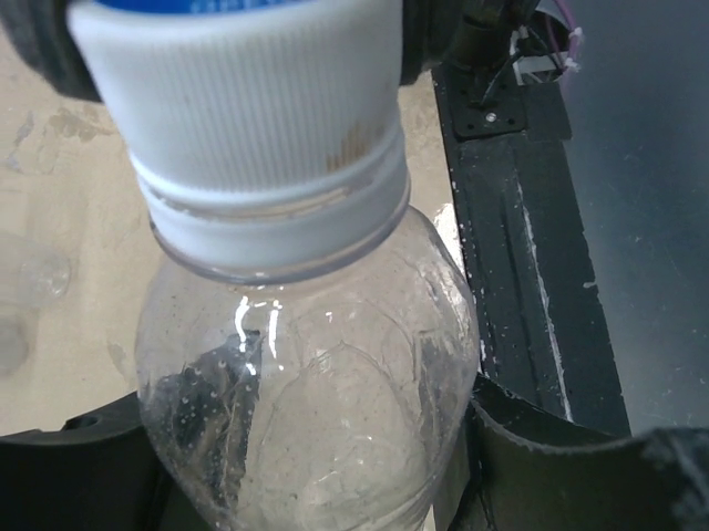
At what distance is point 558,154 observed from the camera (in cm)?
41.3

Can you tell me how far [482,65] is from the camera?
42.6cm

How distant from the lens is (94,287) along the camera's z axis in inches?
16.25

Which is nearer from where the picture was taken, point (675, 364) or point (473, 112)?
point (675, 364)

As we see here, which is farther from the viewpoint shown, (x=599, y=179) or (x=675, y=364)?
(x=599, y=179)

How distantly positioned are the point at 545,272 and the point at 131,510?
38.2cm

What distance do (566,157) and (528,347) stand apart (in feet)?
0.615

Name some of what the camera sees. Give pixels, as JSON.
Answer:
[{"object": "bottle", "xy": [310, 420]}]

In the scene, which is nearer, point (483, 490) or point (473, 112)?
point (483, 490)

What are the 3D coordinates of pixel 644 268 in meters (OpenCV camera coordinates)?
(0.253, -0.001, 0.382)

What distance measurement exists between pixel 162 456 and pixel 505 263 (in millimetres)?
360

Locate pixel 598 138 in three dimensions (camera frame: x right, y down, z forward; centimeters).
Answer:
(23.0, -12.6, 41.5)

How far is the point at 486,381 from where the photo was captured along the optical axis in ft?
0.325

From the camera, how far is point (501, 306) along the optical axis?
38.3 centimetres

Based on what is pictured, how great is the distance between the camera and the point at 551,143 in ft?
1.367

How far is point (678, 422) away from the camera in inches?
13.82

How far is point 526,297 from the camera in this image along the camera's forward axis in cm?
38.3

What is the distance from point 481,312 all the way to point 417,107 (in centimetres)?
21.8
